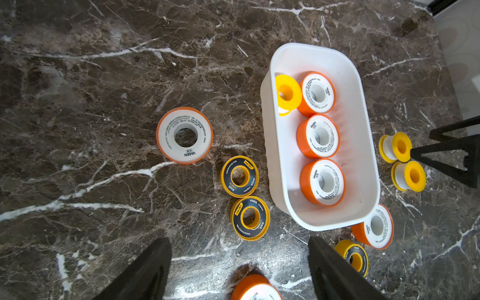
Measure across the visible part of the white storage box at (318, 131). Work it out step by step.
True size ≈ 24.5 cm
Edges: (310, 45), (328, 229)
Size in pixels = √((328 − 310)² + (229 − 45)²) = 185 px
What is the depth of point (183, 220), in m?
0.227
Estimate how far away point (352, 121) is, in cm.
27.6
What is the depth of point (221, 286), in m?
0.229
